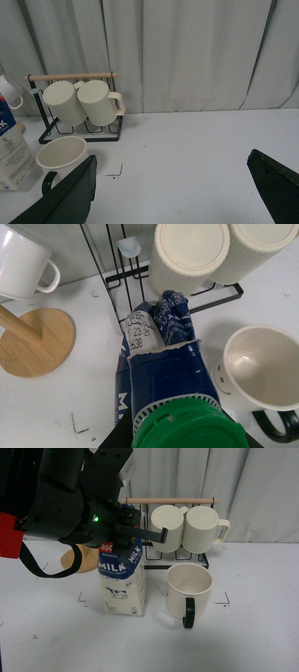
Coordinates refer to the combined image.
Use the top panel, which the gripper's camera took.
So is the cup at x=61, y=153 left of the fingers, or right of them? left
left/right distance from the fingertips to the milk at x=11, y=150 left: 25.9 cm
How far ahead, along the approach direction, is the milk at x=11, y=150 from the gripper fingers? about 18.0 cm
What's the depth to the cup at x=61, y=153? about 40.4 cm
